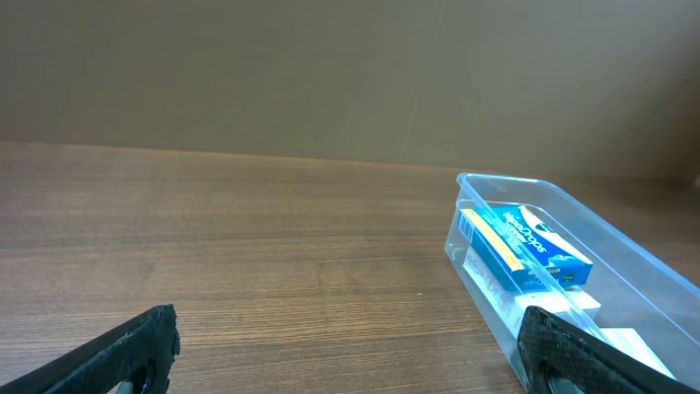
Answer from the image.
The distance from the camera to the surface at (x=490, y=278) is 34 cm.
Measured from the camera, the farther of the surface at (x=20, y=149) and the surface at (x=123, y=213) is the surface at (x=20, y=149).
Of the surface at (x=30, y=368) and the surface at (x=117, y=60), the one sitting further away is the surface at (x=117, y=60).
